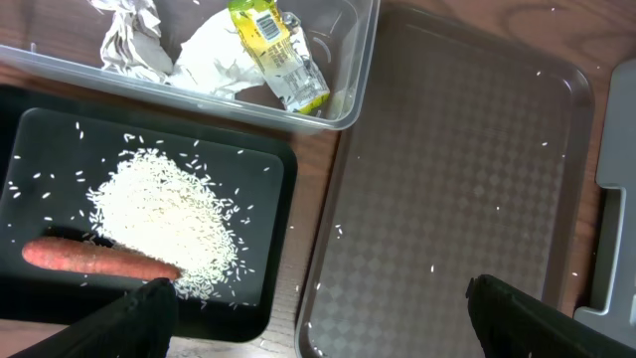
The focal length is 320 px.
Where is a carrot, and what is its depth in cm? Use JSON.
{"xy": [58, 254], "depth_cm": 28.1}
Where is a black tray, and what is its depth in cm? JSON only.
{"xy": [45, 297], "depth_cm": 29.5}
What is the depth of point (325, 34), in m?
0.35
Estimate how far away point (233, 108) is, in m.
0.26
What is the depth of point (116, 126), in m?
0.31
